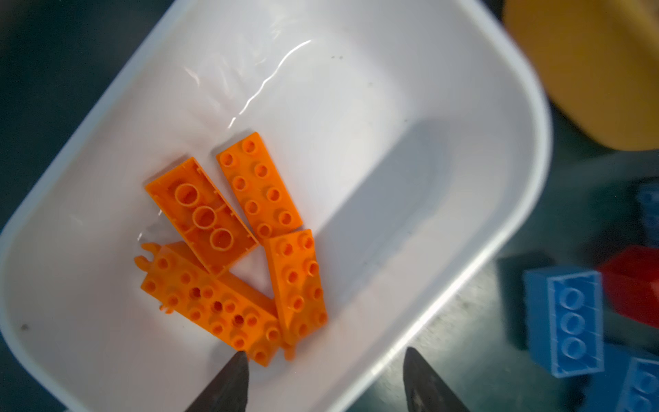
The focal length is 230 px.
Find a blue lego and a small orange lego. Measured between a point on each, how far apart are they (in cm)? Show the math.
Blue lego: at (564, 289), depth ≈ 15.4 cm
Small orange lego: at (245, 162), depth ≈ 14.5 cm
Offset across the image ≈ 22.4 cm
Depth offset = 15.4 − 14.5 = 0.9 cm
Straight-line distance = √(offset across the image² + depth offset²) = √(22.4² + 0.9²) = 22.4 cm
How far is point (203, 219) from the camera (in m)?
0.140
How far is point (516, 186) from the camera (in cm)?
11.1
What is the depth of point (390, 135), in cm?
15.9
